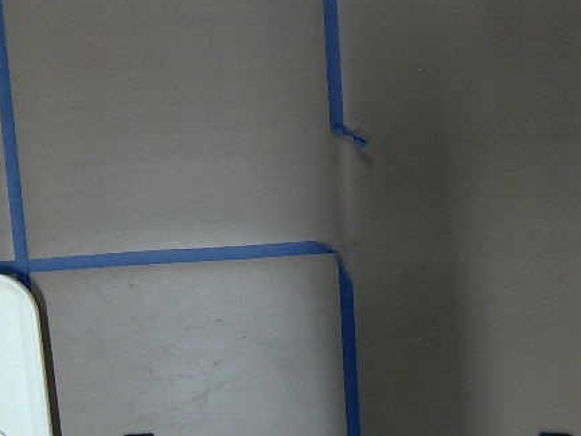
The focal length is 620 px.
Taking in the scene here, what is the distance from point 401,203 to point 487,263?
0.078 m

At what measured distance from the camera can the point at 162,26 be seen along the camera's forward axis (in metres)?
0.452

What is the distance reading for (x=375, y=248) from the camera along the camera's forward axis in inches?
18.16

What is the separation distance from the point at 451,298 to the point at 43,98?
1.095 feet

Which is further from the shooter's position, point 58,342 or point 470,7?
point 58,342

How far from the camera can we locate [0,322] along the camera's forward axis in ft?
1.549

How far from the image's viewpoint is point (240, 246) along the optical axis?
1.525 feet

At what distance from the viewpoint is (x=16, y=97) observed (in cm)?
46.0

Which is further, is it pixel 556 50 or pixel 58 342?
pixel 58 342

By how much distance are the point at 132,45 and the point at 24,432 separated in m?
0.304

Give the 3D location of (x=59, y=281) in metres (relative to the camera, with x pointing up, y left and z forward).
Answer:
(-0.048, 0.173, 0.471)

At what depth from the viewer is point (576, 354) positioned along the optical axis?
0.463m

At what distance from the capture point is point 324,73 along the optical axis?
0.451 m

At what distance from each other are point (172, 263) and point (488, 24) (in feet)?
0.943

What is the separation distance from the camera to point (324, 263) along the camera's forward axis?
0.463 m

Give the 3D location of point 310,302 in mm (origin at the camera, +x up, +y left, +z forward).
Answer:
(-63, -15, 467)

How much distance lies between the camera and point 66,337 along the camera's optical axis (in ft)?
1.559

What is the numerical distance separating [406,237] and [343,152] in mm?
78

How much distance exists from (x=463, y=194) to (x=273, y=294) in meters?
0.158

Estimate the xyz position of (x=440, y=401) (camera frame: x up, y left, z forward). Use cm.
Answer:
(-13.9, -11.4, 47.0)
